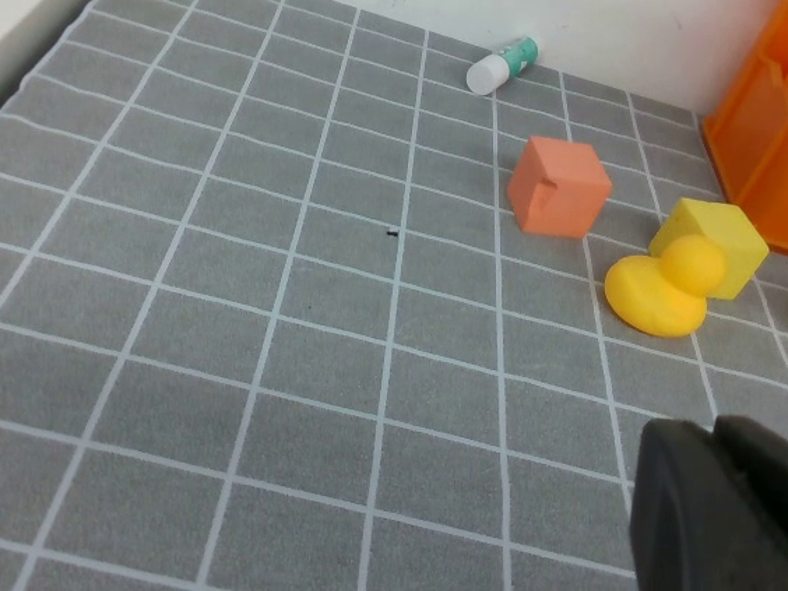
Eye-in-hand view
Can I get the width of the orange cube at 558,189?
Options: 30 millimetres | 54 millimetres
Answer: 54 millimetres
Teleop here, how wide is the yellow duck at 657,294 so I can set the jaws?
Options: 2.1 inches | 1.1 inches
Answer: 2.1 inches
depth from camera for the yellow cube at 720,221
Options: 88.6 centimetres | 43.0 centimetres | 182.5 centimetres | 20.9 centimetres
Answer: 43.0 centimetres
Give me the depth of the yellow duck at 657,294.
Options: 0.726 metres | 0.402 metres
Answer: 0.402 metres
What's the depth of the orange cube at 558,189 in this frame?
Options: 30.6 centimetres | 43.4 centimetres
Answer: 43.4 centimetres
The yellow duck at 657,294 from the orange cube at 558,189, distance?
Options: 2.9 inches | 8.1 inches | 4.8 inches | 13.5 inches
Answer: 2.9 inches
